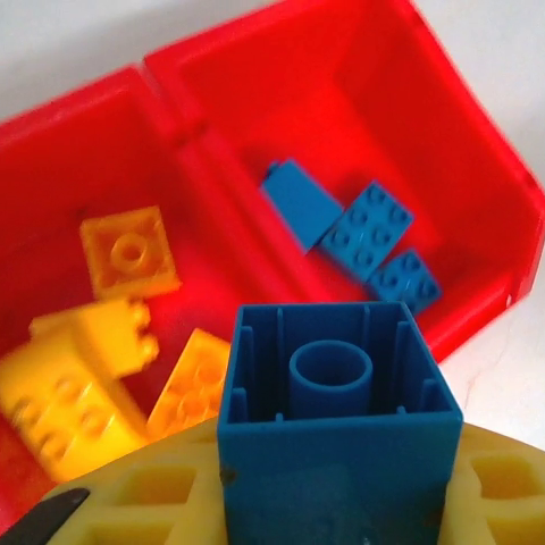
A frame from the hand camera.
Does nudging the blue plastic brick at (340,425) on its right side, as the camera sees it, move it farther or closer, relative to the yellow lego at (131,261)?
Answer: closer
If a scanner read the photo column by column starting from the right, which would it reach first: the blue plastic brick at (340,425) or the yellow lego at (131,261)?
Answer: the blue plastic brick
Suppose the lens is sharp at the distance of the blue plastic brick at (340,425). Is the blue lego at (304,204) blurry from being behind the focus or in front of the focus?
Answer: behind the focus
If a photographer sorted just the blue plastic brick at (340,425) and the blue lego at (304,204) into near and far layers, would the blue plastic brick at (340,425) go in the foreground or the background?
Answer: the foreground
